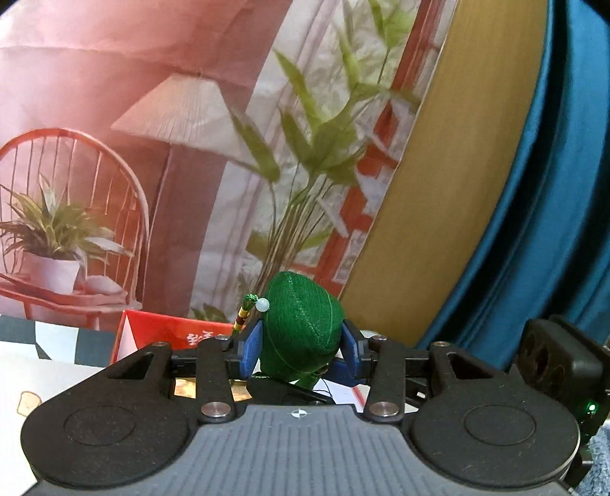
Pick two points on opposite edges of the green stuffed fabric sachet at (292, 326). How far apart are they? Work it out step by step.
Actual span ~ 3.7 cm
Edges: (264, 323), (340, 332)
Span in the image = sqrt((340 - 264)**2 + (332 - 323)**2) = 77 px
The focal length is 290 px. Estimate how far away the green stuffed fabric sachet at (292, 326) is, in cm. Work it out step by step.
Distance from the camera = focal length * actual span / span in the image = 290 * 3.7 / 77 = 13.9 cm
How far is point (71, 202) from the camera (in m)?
0.389
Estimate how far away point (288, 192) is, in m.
0.577
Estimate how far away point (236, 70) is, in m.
0.412
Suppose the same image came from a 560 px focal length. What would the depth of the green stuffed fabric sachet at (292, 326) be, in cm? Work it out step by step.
Distance from the camera = focal length * actual span / span in the image = 560 * 3.7 / 77 = 26.9 cm
